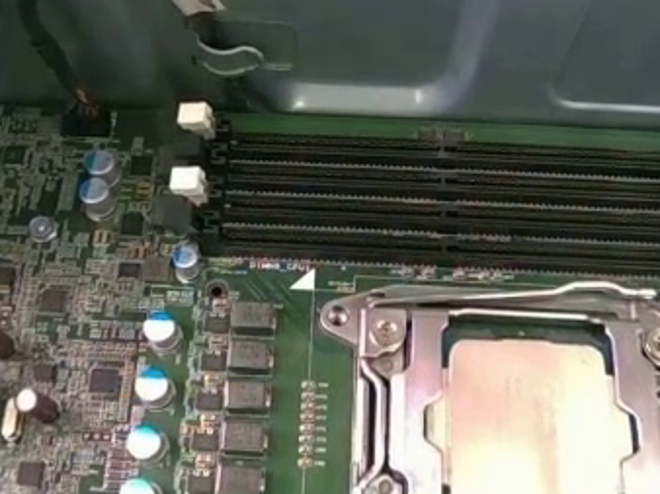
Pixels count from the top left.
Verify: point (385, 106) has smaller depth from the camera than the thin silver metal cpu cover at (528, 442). Nope.
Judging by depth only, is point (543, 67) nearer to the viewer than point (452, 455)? Nope.
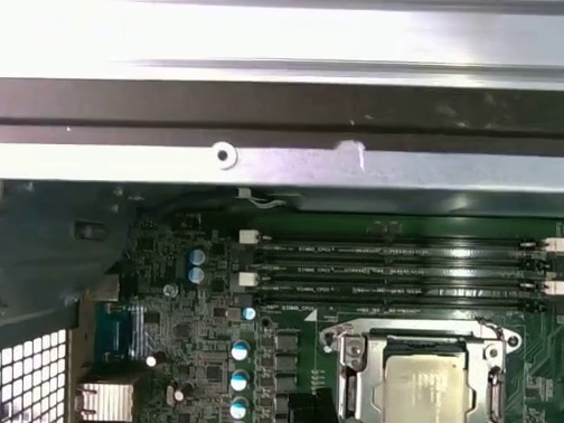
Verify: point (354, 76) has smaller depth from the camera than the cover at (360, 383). Nope.
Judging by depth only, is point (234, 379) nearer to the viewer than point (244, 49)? Yep.
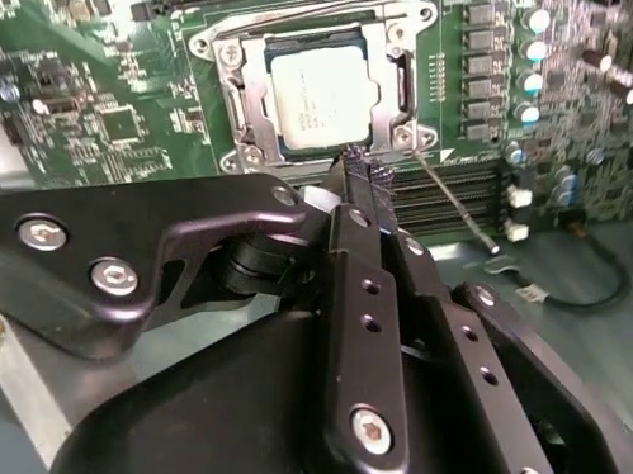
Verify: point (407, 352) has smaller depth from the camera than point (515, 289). Yep.
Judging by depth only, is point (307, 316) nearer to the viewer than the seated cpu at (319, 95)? Yep.
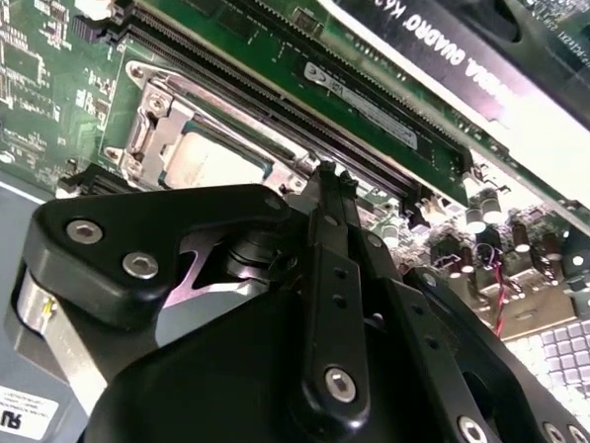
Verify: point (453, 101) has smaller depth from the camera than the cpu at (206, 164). Yep.
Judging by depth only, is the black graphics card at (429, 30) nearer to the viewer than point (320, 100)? Yep.
